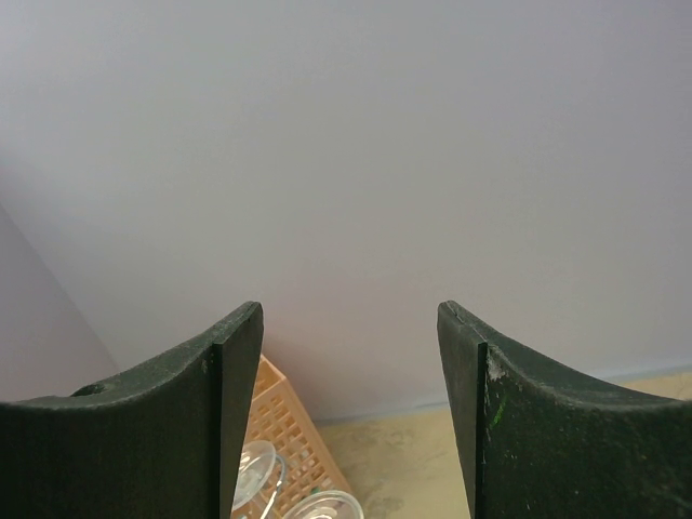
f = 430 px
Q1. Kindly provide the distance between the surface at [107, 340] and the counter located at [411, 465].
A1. 28.4 in

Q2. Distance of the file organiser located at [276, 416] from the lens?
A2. 22.5 in

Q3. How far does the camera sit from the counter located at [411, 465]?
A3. 27.7 in

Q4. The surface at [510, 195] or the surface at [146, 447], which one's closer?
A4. the surface at [146, 447]

